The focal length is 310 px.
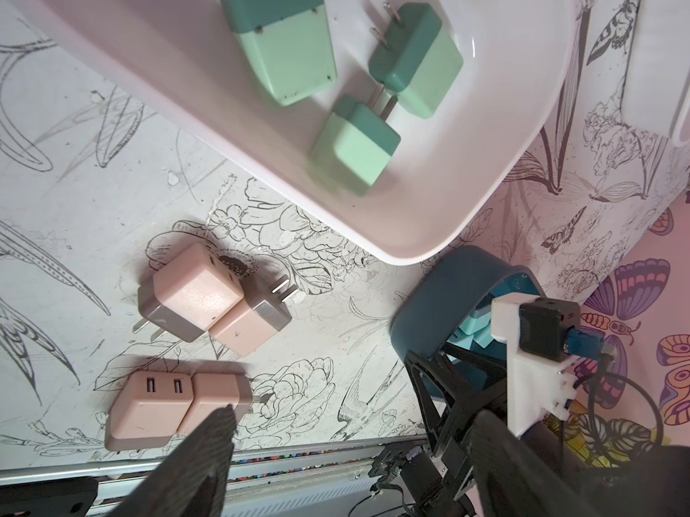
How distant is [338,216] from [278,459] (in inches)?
13.48

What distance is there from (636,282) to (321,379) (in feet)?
2.540

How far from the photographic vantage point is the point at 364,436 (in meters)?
0.466

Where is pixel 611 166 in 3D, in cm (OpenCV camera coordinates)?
(37.7, -12.1, 42.1)

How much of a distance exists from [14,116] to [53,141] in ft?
0.045

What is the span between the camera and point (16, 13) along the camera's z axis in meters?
0.119

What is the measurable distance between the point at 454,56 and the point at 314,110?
90 mm

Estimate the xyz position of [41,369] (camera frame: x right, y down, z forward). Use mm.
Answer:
(-181, 62, 191)

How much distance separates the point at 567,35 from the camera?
167mm

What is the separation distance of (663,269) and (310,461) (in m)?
0.821

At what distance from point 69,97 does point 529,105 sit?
0.249m

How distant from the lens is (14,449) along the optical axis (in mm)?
209

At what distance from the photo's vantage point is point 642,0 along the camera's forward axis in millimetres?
274

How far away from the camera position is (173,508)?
0.221 feet

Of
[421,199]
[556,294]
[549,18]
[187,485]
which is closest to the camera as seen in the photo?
[187,485]

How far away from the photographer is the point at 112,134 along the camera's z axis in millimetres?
151

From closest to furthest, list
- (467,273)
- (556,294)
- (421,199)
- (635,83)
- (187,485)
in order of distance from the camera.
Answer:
1. (187,485)
2. (421,199)
3. (467,273)
4. (635,83)
5. (556,294)

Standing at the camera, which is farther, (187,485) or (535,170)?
(535,170)

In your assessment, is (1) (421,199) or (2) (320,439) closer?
(1) (421,199)

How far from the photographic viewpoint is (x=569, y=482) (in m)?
0.067

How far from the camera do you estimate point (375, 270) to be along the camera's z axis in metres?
0.290

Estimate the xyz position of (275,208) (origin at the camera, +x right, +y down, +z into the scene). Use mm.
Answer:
(-47, -32, 210)

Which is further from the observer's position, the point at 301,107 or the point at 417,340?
the point at 417,340
